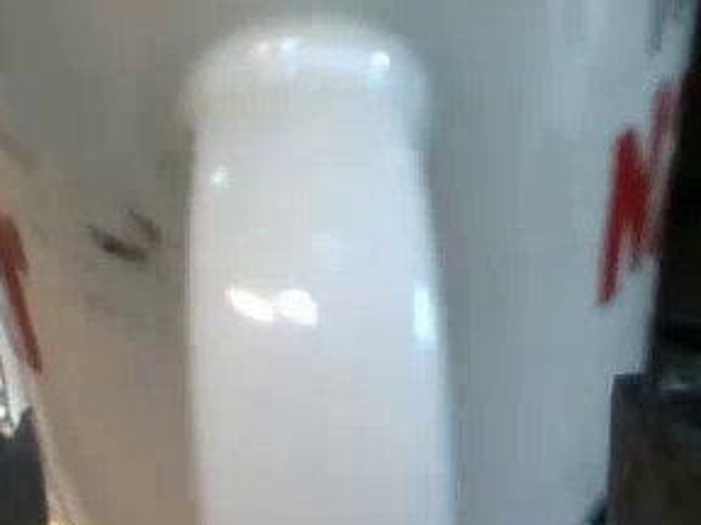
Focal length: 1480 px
farther-by the surface at column 699, row 115 vs the surface at column 643, row 518 = 0.13 m
the surface at column 697, row 61 z-depth = 0.24 m
the surface at column 665, row 343 vs the surface at column 677, row 467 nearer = The surface at column 677, row 467
